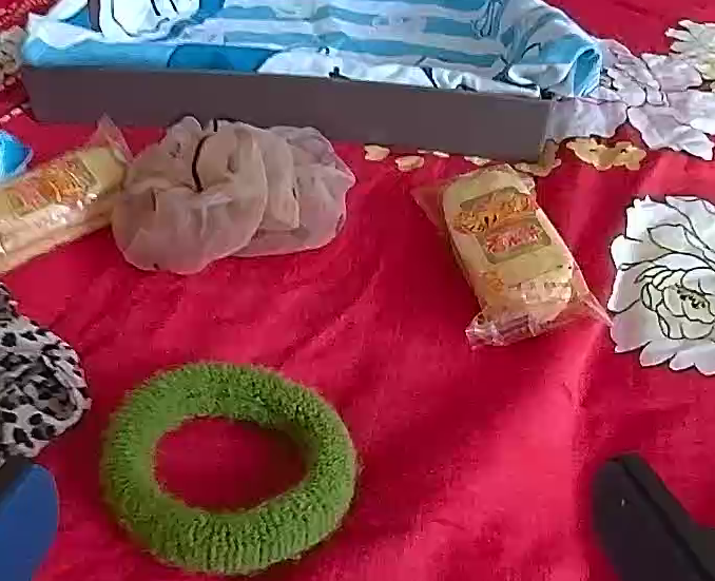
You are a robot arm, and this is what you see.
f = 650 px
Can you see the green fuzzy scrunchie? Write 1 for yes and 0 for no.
1
